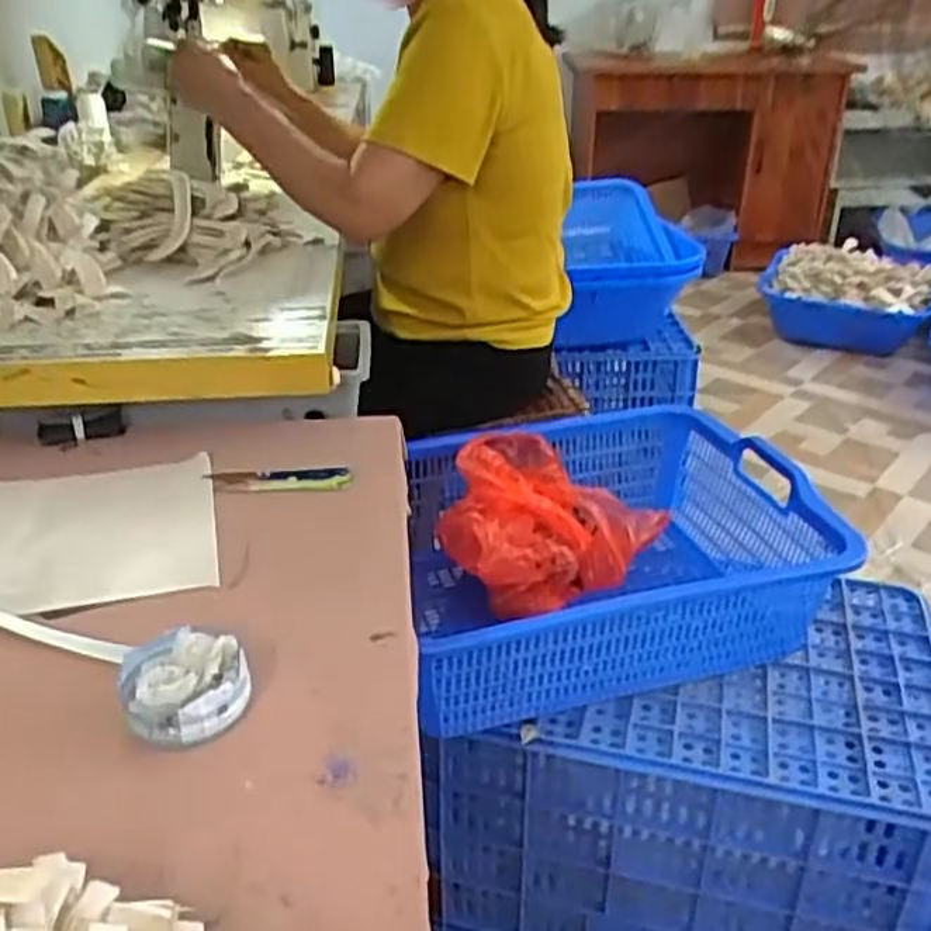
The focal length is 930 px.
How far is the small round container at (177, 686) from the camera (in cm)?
53.1
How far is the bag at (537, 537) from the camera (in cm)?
112.3
